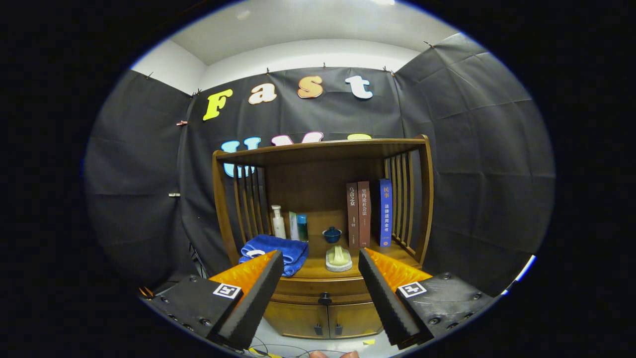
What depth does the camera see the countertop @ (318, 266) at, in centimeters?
43.3 cm

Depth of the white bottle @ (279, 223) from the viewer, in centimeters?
60.1 cm

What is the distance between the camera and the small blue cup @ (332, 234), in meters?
0.587 m

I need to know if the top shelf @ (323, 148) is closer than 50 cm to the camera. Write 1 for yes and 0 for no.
1

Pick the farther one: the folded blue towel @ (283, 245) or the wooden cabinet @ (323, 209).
the wooden cabinet

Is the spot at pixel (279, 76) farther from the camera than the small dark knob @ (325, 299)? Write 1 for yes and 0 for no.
1

